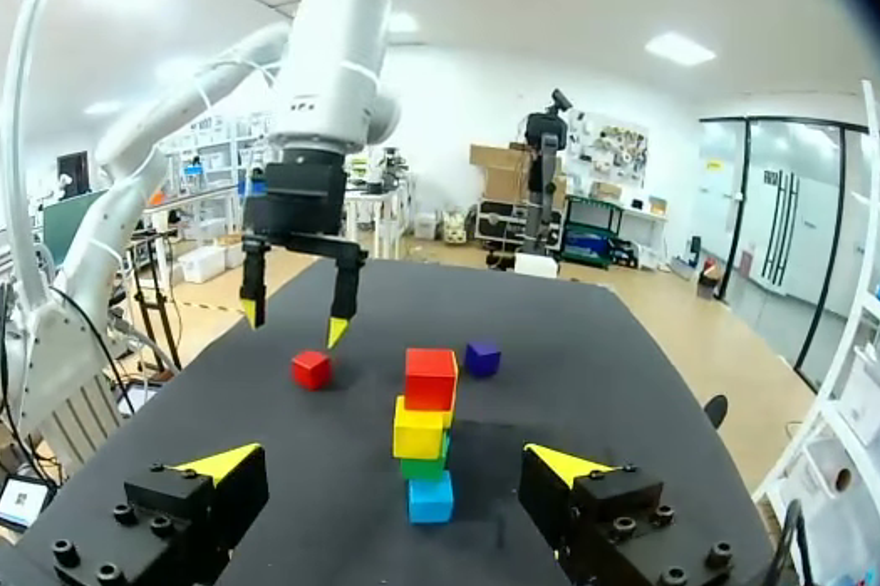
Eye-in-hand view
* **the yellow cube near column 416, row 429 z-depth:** 0.210 m
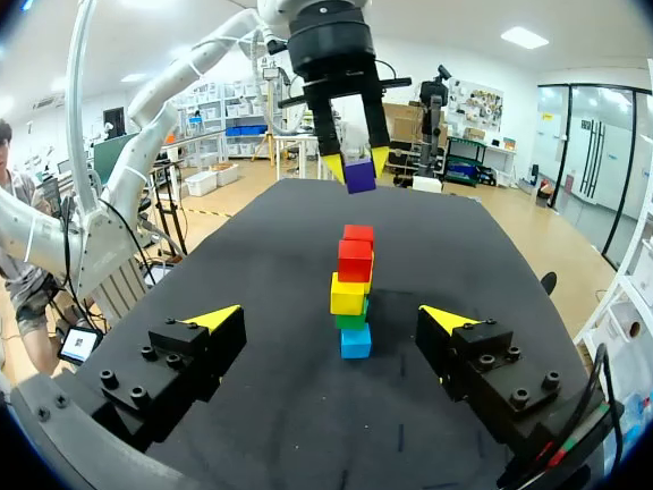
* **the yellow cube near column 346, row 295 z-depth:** 0.211 m
